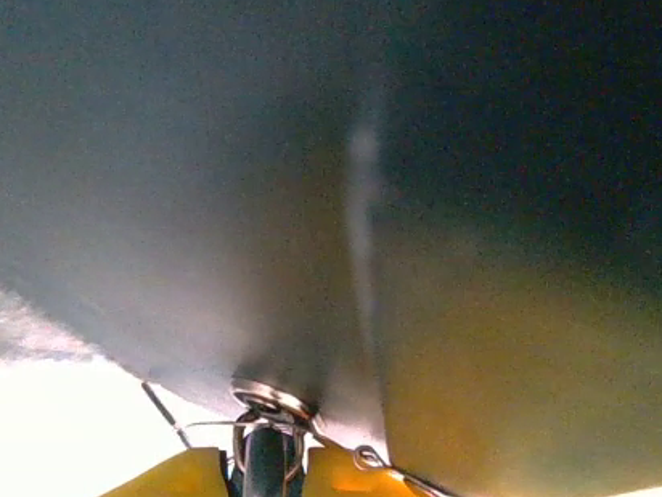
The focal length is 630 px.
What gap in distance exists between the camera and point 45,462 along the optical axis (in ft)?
0.39

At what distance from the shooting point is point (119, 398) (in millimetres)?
141

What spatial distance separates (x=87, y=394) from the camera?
0.13m

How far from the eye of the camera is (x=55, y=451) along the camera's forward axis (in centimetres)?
12.3

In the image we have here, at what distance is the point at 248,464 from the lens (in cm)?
7.8

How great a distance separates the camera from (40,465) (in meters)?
0.12

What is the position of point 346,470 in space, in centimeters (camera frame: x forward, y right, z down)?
(8.5, 0.2, 3.0)

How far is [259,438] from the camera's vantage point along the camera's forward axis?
82 mm

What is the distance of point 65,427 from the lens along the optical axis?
4.85 inches

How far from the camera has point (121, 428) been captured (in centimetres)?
14.7
